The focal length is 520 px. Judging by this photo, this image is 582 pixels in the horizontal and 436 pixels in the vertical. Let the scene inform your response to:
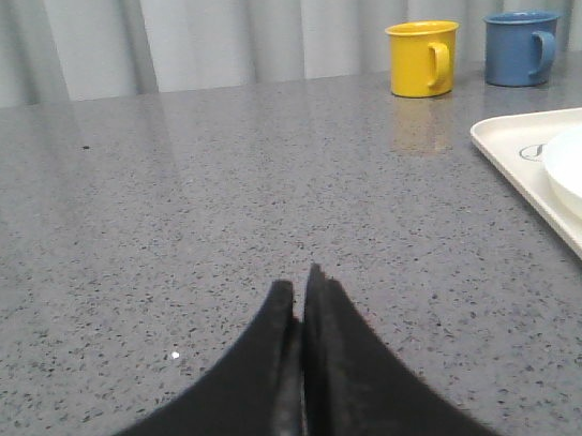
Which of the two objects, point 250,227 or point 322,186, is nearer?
point 250,227

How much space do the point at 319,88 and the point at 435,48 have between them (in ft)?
0.56

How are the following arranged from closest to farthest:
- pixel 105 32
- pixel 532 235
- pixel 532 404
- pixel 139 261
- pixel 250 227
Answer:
pixel 532 404 < pixel 532 235 < pixel 139 261 < pixel 250 227 < pixel 105 32

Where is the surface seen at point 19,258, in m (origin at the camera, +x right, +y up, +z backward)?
(-0.165, -0.024, -0.329)

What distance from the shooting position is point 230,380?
78 mm

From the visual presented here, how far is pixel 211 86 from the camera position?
0.70 meters

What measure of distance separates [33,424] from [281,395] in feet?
0.56

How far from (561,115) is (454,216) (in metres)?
0.18

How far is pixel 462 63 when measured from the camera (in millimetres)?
679

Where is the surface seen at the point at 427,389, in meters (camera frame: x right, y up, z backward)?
(0.019, -0.024, -0.075)

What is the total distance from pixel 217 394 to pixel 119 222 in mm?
306

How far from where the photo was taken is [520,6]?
2.123 feet

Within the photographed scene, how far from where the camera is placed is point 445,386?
0.20 meters

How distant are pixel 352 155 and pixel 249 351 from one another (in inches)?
13.67

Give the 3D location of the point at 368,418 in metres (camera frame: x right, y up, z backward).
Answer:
(0.010, -0.025, -0.066)

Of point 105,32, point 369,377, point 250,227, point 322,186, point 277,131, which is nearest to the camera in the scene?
point 369,377

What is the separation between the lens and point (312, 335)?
0.10 meters

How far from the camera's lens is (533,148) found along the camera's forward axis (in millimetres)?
389

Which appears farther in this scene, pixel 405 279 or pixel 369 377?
pixel 405 279

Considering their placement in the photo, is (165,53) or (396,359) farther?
(165,53)

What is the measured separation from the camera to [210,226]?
0.34 meters

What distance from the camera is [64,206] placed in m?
0.40

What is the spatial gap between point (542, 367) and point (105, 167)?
1.245 ft
